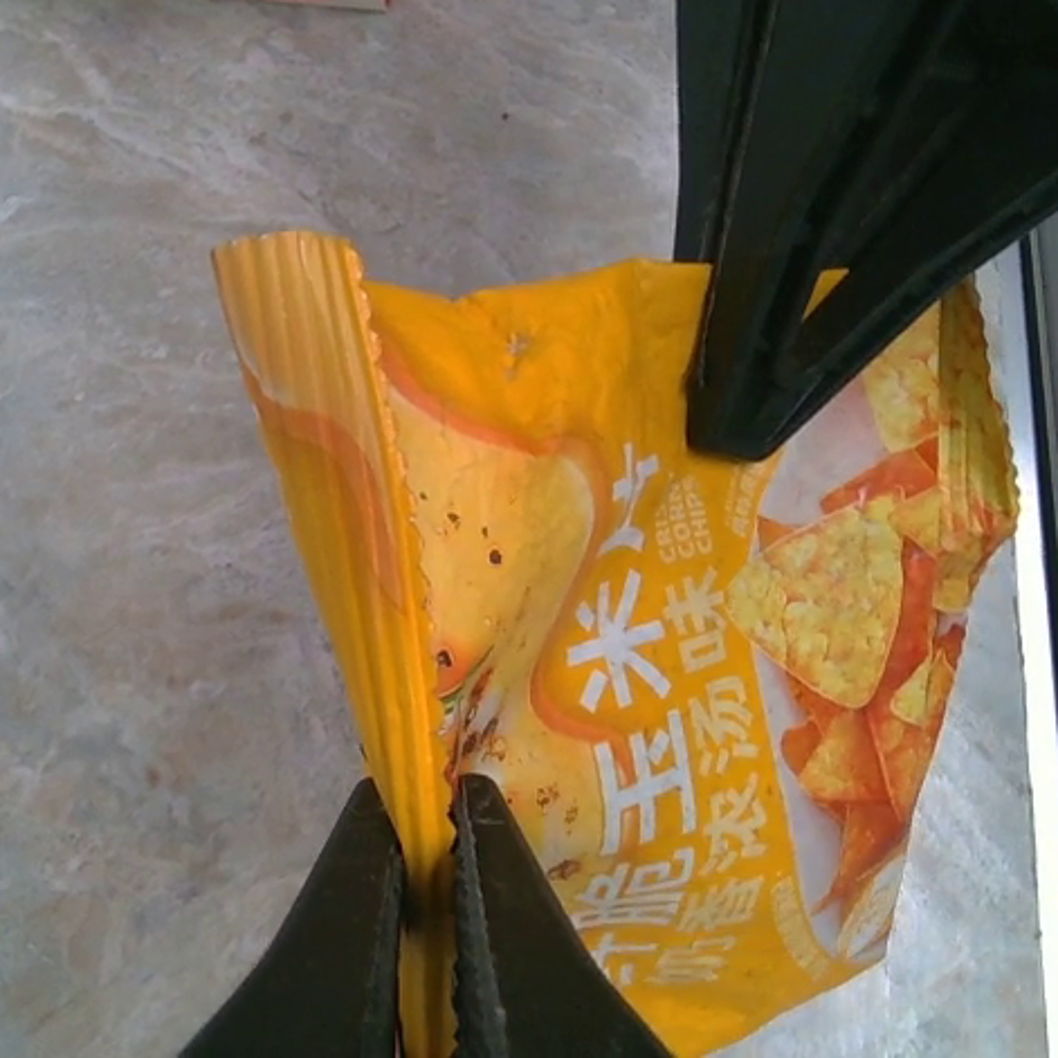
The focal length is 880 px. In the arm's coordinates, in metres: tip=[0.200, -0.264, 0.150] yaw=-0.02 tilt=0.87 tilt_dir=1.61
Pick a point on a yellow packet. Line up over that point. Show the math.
Yellow packet: at (695, 654)
Spot straight below the gripper: (427, 826)
Error right in the image: about 0.036 m
Error up in the image: about 0.023 m
Image right, in the arm's axes = (cos(yaw), sin(yaw)) = (cos(-0.02), sin(-0.02)) = (1.000, -0.020)
Image up, in the arm's axes = (-sin(yaw), cos(yaw)) = (0.020, 1.000)
Move = error right * image right + error up * image up = 0.036 * (1.000, -0.020) + 0.023 * (0.020, 1.000) = (0.036, 0.022) m
New position = tip + move = (0.200, -0.264) + (0.036, 0.022) = (0.236, -0.242) m
Distance to move = sqrt(0.036^2 + 0.022^2) = 0.042 m
Lined up before moving (within 0.02 m)? 0.042 >= 0.02, so no
